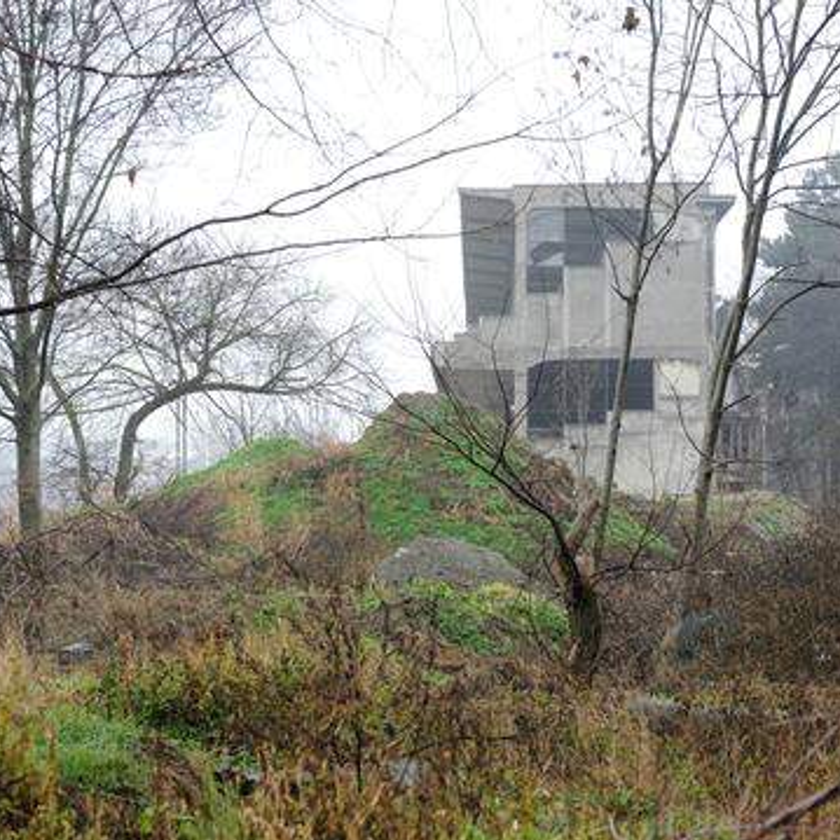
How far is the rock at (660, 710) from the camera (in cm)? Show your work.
Opposite edges: (625, 699), (687, 715)
True size: about 37.9 cm
Size in the image = sqrt((687 - 625)^2 + (715 - 699)^2) = 64 px
Focal length: about 1270 px
Distance from the camera = focal length * true size / size in the image = 1270 * 37.9 / 64 = 752.1 cm
